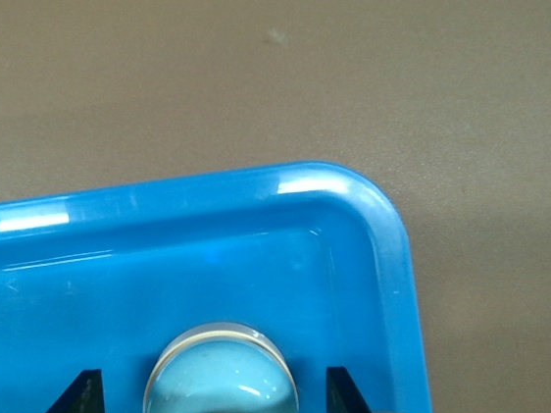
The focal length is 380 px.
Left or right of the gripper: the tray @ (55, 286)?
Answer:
For the tray @ (55, 286), it's left.
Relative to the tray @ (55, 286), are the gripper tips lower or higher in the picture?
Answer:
The gripper tips are lower in the picture.
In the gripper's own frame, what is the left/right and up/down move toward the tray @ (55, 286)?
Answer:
Shift 70 mm to the left and 37 mm up.
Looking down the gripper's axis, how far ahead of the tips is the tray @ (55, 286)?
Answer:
6 mm more.
